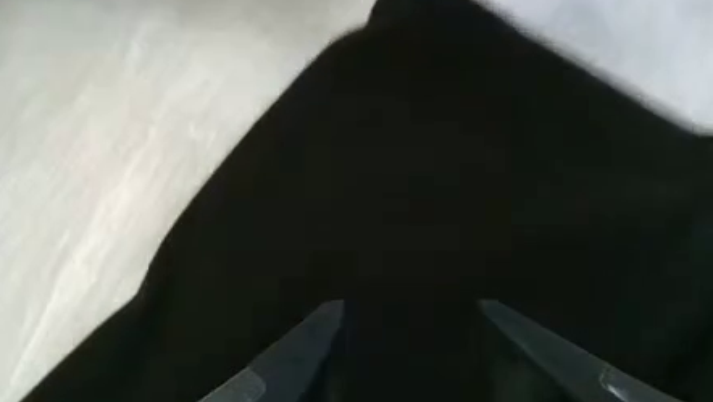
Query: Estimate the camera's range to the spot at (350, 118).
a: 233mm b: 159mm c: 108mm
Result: a
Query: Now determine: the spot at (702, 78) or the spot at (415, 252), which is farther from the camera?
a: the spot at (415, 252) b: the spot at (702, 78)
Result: b
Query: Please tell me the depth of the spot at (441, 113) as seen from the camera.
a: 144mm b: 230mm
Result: b
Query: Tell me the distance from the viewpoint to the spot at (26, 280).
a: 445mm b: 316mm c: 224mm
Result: c
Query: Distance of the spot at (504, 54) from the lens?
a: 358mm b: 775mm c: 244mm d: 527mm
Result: c
